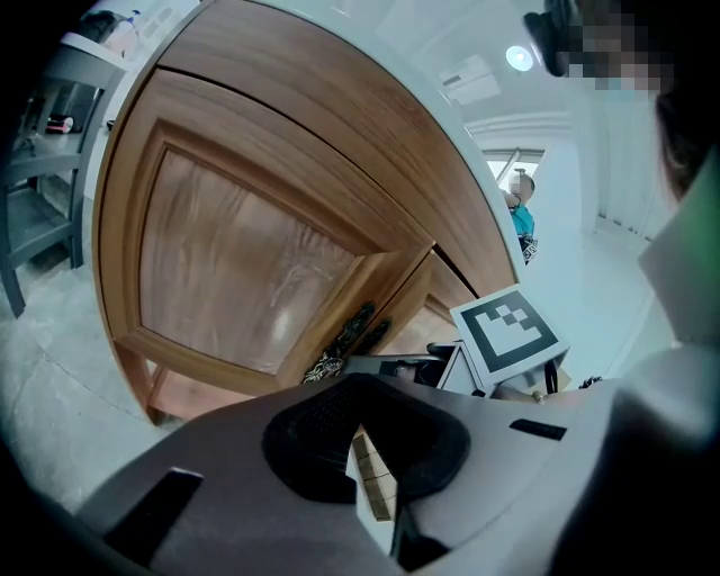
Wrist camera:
### What is the depth value of point (x=408, y=363)? [m]
0.126 metres

### What is the depth value of point (x=477, y=344)? [m]
0.094 metres

### What is the depth value of point (x=210, y=207)? [m]
0.088 metres

### What is the depth value of point (x=294, y=322)? [m]
0.153 metres

### What is the depth value of point (x=457, y=225)? [m]
0.142 metres

### What is the depth value of point (x=401, y=371)? [m]
0.129 metres

